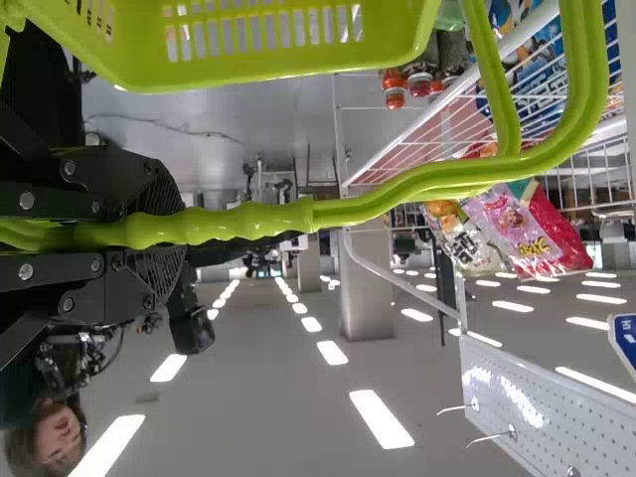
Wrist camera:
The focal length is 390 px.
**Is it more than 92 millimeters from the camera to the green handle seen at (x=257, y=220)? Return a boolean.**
true

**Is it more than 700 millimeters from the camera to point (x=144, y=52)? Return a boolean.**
false

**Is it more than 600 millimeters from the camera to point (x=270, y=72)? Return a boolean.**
false

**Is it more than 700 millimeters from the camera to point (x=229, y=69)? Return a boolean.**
false

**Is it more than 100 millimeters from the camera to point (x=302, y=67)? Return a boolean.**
true

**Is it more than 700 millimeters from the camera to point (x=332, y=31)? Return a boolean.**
false

